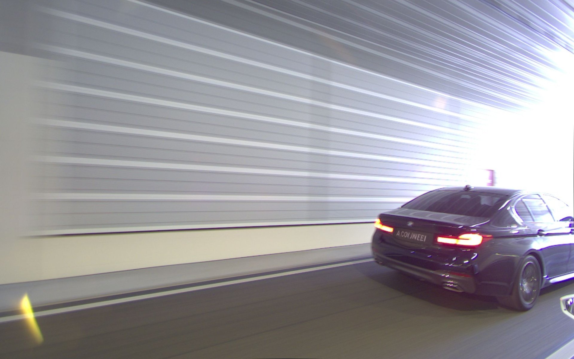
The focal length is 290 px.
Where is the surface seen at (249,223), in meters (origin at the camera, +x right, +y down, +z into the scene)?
(-0.77, 0.78, 5.73)

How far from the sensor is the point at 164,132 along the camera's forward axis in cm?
492

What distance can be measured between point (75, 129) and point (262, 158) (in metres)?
3.01

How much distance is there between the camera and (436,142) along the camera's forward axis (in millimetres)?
8664

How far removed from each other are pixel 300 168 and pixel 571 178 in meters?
14.7

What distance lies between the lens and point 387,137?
759 cm

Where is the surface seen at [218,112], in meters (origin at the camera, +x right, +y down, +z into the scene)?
(-1.29, -1.21, 5.37)

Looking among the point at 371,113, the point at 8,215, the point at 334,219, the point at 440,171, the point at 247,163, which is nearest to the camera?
the point at 8,215

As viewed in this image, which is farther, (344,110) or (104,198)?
(344,110)

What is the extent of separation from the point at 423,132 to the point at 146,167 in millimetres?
7157

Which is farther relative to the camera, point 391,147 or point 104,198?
point 391,147

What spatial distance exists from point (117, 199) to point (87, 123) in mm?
1166

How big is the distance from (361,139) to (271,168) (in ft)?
8.28

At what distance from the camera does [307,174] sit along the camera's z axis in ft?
21.0

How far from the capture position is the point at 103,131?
4510 mm

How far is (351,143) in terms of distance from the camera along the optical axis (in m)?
6.99

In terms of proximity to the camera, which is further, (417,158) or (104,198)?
(417,158)

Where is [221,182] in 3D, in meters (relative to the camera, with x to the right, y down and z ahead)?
(-1.24, 0.01, 5.42)

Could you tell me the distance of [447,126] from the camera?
8891mm

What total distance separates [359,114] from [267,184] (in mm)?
2894

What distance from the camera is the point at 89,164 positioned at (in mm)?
4421

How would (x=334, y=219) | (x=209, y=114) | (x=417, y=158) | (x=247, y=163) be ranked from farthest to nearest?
(x=417, y=158), (x=334, y=219), (x=247, y=163), (x=209, y=114)

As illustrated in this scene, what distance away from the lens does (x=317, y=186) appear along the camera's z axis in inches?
256
